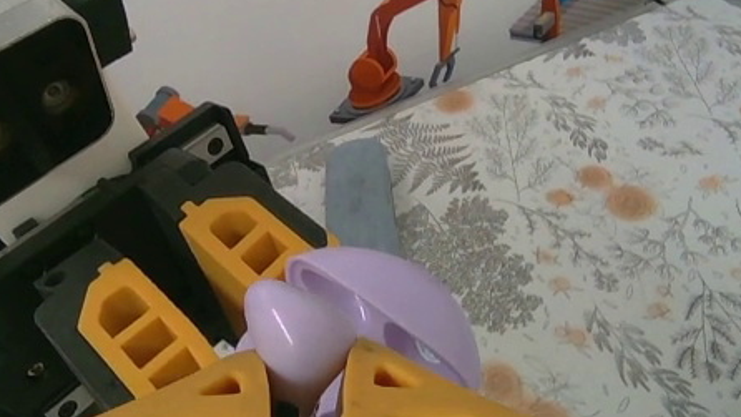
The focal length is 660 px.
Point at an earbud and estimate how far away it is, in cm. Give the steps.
Position in the image: (318, 323)
Edge pixels: (246, 326), (340, 373)
Apparent span = √((340 - 246)² + (373 - 326)²) = 105 px
Real span ≈ 1.4 cm
Depth = focal length × real span / apparent span = 660 × 1.4 / 105 = 8.8 cm
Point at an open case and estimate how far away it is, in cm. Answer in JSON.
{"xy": [409, 323], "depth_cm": 12.1}
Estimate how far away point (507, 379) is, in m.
0.463
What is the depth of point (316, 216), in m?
0.630
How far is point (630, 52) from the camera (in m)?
0.703
